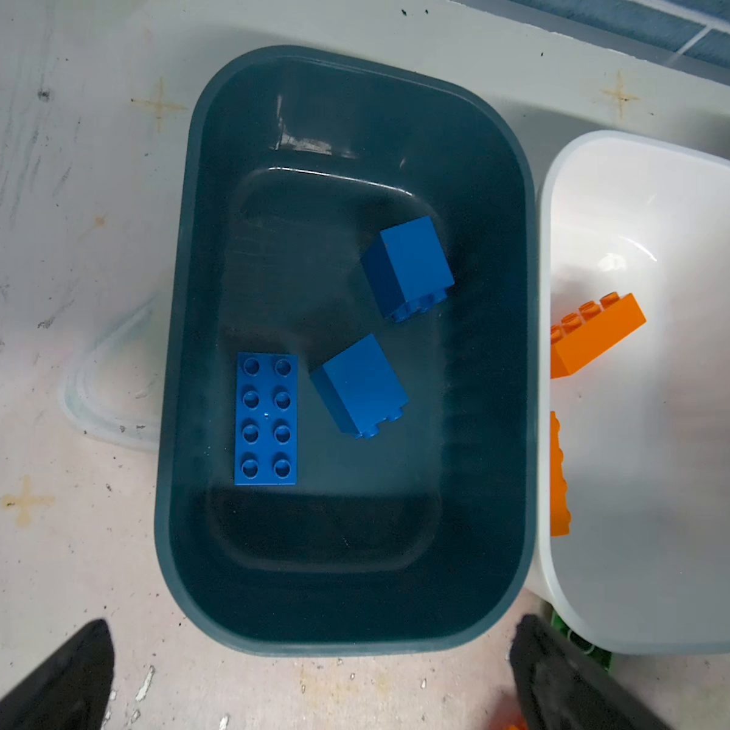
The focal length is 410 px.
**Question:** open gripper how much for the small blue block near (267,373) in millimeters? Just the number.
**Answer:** 31

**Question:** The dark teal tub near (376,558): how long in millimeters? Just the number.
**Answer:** 242

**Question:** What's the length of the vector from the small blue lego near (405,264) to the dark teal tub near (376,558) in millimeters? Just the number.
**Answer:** 152

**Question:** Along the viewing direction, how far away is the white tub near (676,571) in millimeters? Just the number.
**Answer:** 248

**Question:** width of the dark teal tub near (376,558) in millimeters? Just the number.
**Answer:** 164

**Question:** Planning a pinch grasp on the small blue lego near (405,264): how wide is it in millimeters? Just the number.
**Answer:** 43

